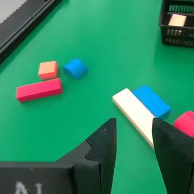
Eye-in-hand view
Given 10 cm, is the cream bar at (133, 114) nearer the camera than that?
no
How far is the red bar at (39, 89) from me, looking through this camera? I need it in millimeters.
In camera coordinates, the red bar at (39, 89) has a depth of 316 mm.
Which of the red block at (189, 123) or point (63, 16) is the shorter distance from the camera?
Of point (63, 16) and the red block at (189, 123), the one nearer the lens is the red block at (189, 123).
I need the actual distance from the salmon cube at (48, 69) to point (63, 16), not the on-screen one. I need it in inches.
The straight-line distance between the salmon cube at (48, 69) and point (63, 16) is 8.4 in.
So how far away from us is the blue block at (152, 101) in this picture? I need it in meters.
Along the camera's viewing axis, the blue block at (152, 101) is 0.265 m out.
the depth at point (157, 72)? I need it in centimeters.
The distance between the lens and point (157, 72) is 31.4 cm.
